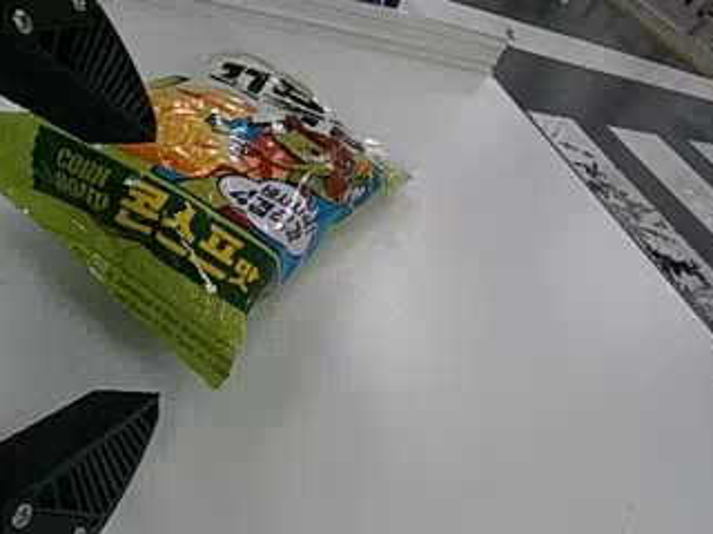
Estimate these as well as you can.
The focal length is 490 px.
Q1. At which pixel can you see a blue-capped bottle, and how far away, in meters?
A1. not in the image

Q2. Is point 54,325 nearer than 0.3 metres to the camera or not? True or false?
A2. true

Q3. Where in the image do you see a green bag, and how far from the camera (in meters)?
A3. 190,210, 0.203 metres

